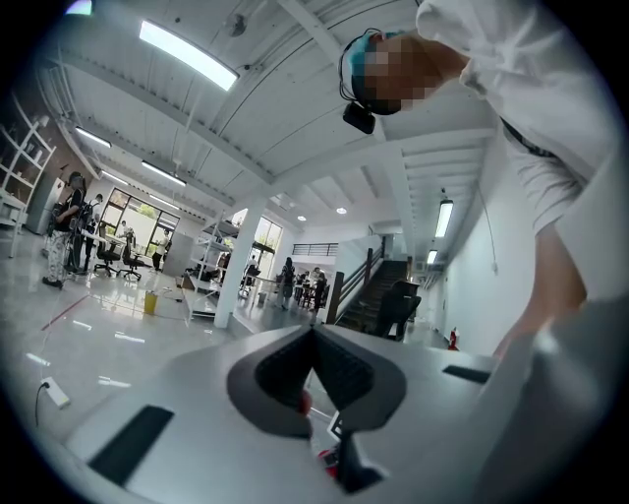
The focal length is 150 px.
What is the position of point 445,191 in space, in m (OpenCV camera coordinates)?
(2.064, -0.964, 1.793)

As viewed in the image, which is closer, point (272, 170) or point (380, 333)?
point (380, 333)

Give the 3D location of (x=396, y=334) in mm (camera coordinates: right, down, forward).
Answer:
(954, 953, 1477)

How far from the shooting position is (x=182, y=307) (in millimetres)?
2269

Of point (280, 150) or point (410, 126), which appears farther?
point (280, 150)

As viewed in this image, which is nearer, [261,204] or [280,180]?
[280,180]

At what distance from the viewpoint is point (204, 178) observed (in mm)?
2724

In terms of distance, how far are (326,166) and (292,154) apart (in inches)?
23.68

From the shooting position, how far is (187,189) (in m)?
3.267

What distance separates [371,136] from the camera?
1.395 m

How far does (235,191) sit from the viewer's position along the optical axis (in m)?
3.131

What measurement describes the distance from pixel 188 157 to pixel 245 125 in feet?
5.499

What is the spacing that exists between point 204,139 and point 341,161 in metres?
1.945

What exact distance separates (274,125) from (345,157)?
3.230 ft

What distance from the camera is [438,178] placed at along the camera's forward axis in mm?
1640

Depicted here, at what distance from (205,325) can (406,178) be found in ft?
12.510

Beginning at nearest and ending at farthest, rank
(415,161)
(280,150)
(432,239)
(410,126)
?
1. (410,126)
2. (415,161)
3. (280,150)
4. (432,239)

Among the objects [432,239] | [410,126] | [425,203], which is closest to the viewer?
[410,126]

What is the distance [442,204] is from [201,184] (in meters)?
4.769

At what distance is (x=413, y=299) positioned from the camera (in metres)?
1.397

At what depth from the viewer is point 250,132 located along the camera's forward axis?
1.608 metres

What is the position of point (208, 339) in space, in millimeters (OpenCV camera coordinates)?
(-1474, 1208, 1639)

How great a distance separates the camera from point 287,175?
2217 mm
